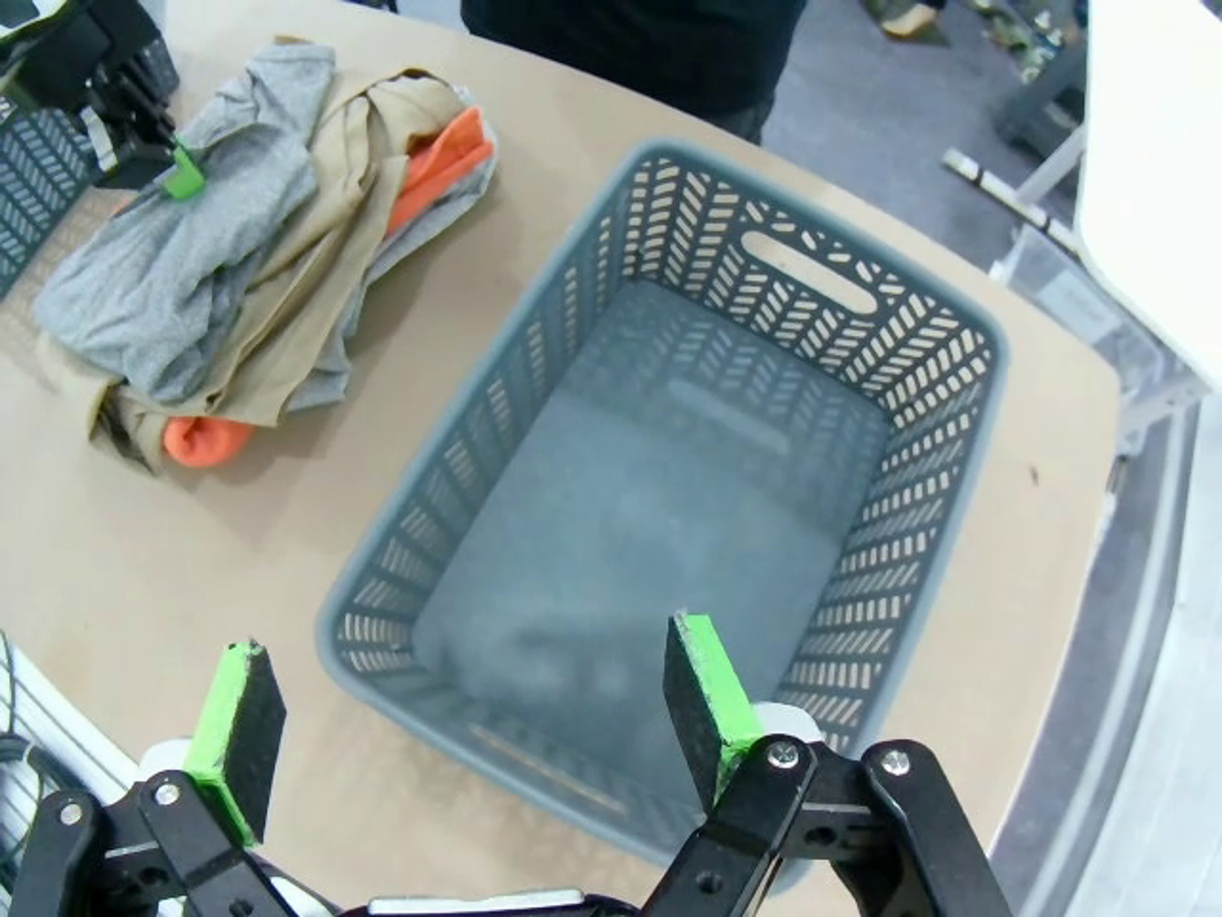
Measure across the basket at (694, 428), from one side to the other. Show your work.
True size ≈ 22.2 cm
Edge pixels: (467, 383), (912, 644)
Apparent size = √((912 - 467)² + (644 - 383)²) = 516 px
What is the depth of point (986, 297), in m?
0.473
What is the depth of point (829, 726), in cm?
29.9
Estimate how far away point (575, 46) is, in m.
0.574
